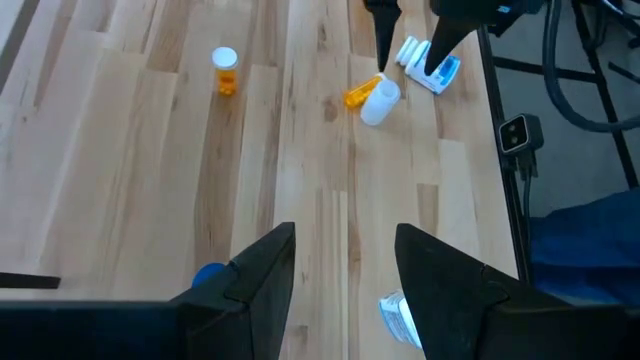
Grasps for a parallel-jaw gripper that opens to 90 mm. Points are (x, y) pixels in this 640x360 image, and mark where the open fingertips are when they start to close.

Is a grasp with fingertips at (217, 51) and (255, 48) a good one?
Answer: No

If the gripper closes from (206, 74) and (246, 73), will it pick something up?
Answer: Yes

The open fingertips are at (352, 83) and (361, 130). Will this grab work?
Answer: No

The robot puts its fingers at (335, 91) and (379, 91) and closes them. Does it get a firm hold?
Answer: No

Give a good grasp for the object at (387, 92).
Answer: [[361, 92], [396, 116]]

